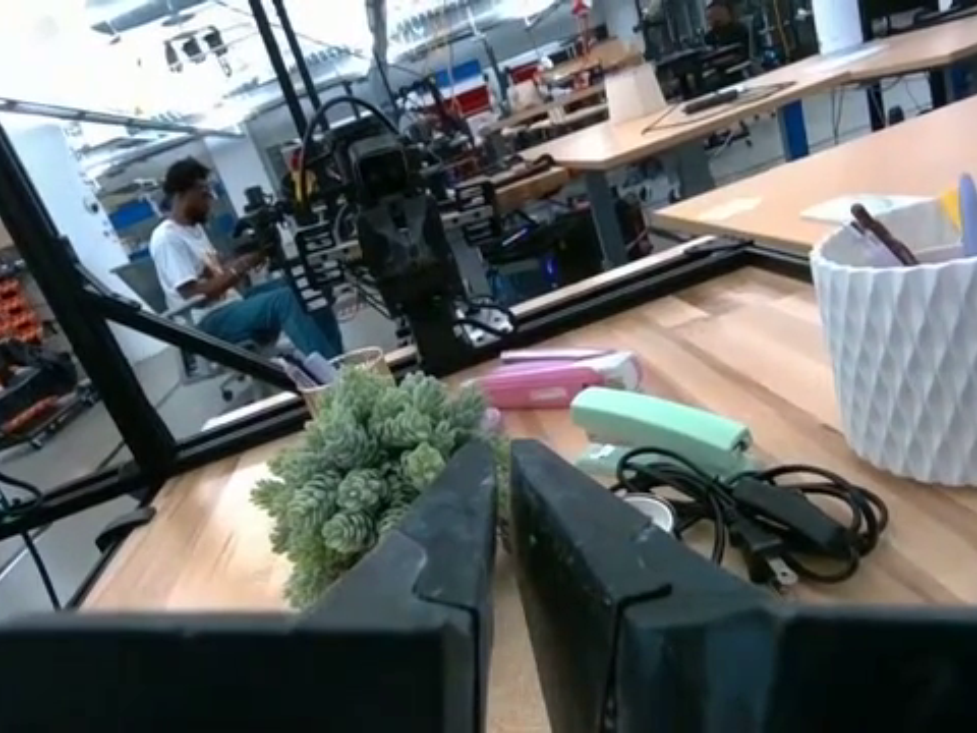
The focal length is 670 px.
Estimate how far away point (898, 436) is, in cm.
33.0
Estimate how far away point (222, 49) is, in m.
4.734
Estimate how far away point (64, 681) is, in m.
0.035
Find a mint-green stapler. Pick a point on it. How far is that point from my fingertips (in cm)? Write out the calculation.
Where the fingertips would meet: at (509, 478), depth ≈ 10.9 cm
Mint-green stapler: at (631, 420), depth ≈ 41.8 cm
Ahead = object depth - fingertip depth = 41.8 - 10.9 = 30.9 cm
Right of the fingertips ≈ 10.7 cm
Down from the fingertips ≈ 1.7 cm
Distance = √(ahead² + right² + down²) = √(30.9² + 10.7² + 1.7²) = 32.7 cm
